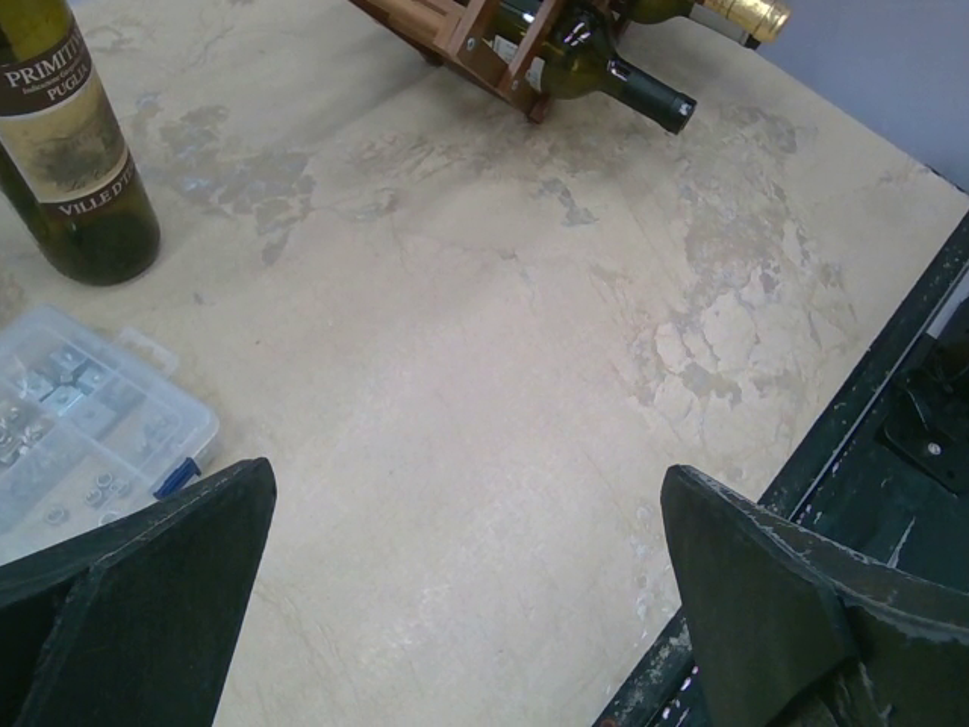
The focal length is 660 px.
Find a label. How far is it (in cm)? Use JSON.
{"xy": [38, 97], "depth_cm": 31.8}
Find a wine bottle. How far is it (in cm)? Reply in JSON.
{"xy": [582, 67], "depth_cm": 51.2}
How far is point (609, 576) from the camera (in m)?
0.406
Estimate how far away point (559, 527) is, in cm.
41.6
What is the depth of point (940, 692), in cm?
5.6
